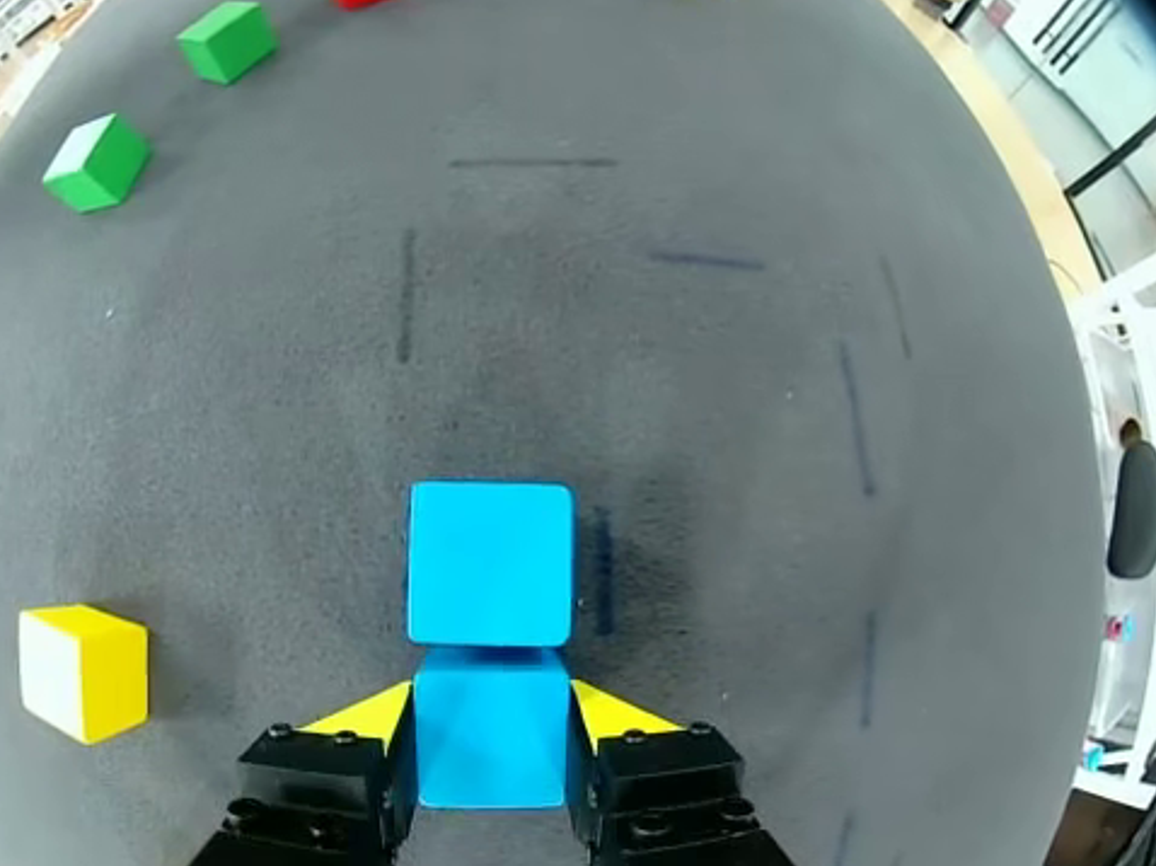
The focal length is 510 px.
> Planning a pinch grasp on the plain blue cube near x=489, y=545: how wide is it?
I'd put it at 2.9 centimetres.
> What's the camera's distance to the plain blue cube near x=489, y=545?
Approximately 9.1 centimetres.
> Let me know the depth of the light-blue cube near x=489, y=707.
About 8.9 centimetres.
